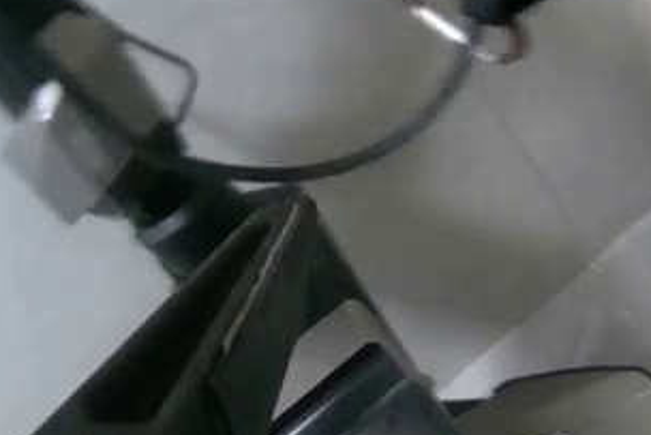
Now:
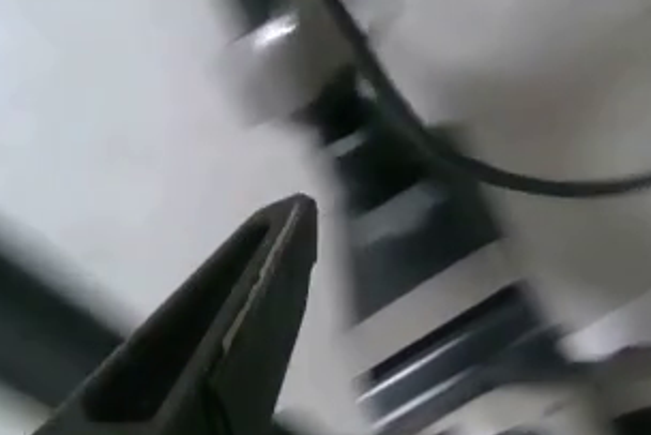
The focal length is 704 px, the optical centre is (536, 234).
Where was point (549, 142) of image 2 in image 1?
[384, 198]
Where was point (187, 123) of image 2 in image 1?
out of view
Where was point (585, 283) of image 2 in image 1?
[451, 329]
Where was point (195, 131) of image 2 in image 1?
out of view
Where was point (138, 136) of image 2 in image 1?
out of view
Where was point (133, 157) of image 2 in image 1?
out of view
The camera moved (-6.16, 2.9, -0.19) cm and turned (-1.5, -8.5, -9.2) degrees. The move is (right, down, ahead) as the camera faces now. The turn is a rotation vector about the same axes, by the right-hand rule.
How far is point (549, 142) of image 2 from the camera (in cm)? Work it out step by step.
Match in image 1: (384, 198)
Lens distortion: small
With the camera's turn undone = (384, 198) rotated by (1.5, 8.5, 9.2) degrees = (499, 165)
Parallax in x = 499 - 549 = -50 px
Pixels from centre = 499 - 536 = -37 px
Depth = (focal length · move right - pixels from centre · move ahead) / parallax = (704 · (-6.16) - (-37) · (-0.19)) / (-50) = (-4336.64 - 7.03) / (-50) = -4343.67 / (-50) = 86.9 cm
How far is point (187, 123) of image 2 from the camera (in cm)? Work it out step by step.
Match in image 1: out of view, so can't triangulate
Estimated depth ≈ 75.8 cm
